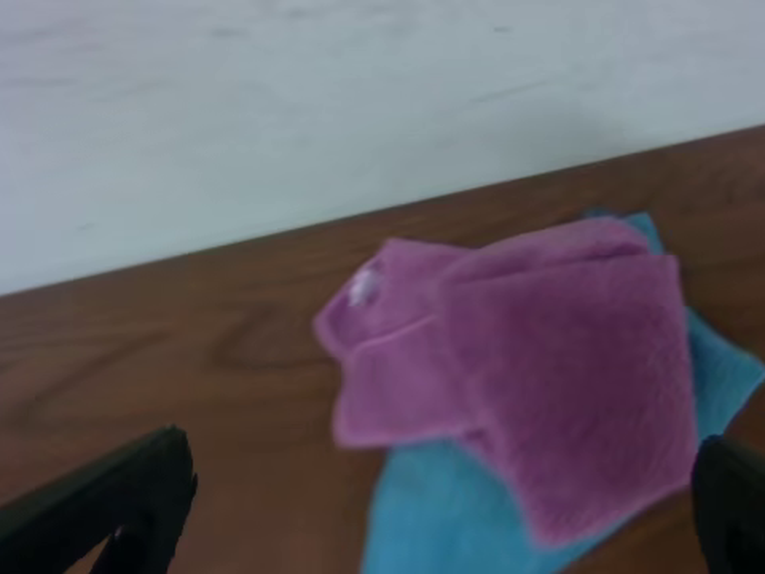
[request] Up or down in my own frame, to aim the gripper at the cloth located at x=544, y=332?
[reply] Down.
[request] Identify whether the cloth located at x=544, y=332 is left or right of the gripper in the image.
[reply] Right.
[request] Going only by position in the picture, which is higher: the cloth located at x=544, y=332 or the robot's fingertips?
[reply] The cloth located at x=544, y=332.
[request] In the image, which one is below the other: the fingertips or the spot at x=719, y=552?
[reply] The spot at x=719, y=552.
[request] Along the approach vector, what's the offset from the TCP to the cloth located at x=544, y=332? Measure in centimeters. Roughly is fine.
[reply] Approx. 15 centimeters.
